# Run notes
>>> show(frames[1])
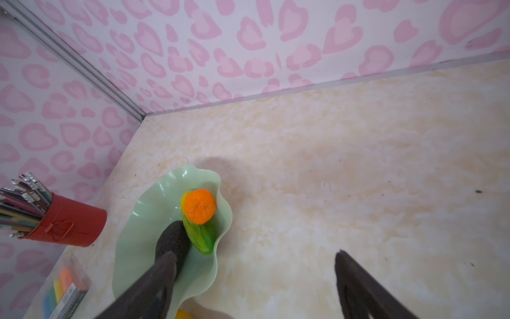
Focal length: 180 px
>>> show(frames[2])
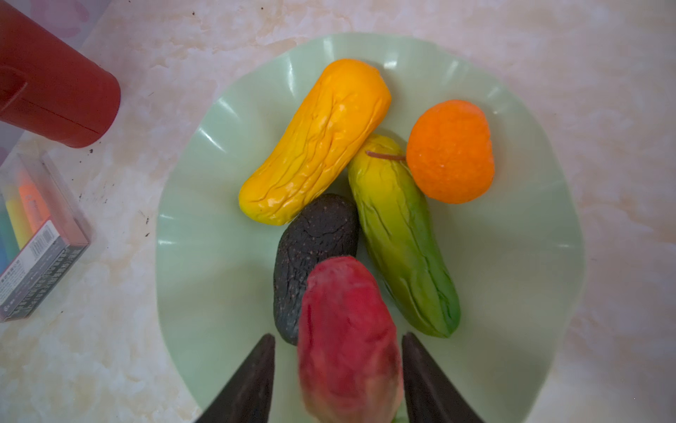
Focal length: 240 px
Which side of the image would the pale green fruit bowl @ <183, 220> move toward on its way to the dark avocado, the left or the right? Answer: right
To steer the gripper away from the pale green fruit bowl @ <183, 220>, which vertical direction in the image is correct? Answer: down
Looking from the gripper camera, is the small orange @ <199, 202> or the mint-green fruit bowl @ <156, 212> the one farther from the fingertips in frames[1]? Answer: mint-green fruit bowl
